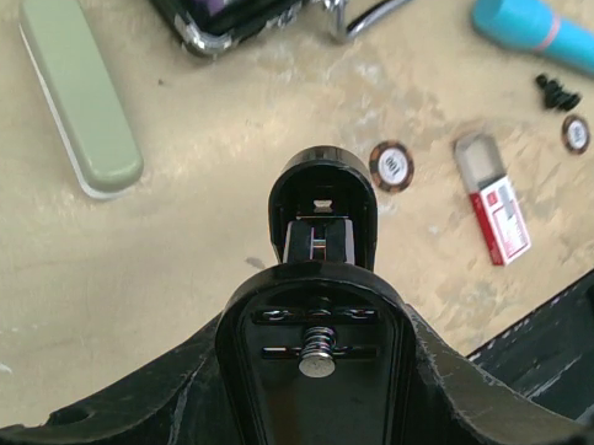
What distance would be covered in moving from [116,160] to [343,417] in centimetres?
19.5

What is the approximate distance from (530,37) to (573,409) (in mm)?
338

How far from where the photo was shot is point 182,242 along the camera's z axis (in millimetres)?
331

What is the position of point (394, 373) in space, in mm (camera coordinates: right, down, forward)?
(20, 31, 109)

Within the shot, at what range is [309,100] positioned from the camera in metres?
0.371

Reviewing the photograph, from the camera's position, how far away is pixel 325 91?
37.7 cm

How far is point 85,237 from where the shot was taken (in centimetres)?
30.9

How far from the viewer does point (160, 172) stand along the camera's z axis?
0.327m

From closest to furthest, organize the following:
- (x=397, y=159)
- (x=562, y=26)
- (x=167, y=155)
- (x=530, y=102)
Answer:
(x=167, y=155) → (x=397, y=159) → (x=562, y=26) → (x=530, y=102)

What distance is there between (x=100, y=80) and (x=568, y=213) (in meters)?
0.422

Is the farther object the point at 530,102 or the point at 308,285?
the point at 530,102

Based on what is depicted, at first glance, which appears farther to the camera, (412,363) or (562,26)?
(562,26)

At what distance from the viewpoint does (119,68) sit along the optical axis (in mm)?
320

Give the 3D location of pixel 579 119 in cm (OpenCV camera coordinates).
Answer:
(27.9, -10.2, 49.3)

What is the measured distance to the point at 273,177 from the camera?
358 millimetres

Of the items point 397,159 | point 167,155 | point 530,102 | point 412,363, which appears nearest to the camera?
point 412,363

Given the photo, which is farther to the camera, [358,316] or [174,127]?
[174,127]

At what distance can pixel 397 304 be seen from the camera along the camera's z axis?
0.106 meters

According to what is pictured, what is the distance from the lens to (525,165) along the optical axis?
1.518 ft

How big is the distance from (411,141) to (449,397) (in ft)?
1.145

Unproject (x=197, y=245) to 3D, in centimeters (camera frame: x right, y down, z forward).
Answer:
(-6.1, 1.4, 33.5)

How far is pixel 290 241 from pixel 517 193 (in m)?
0.387

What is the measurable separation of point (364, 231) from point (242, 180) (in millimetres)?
219
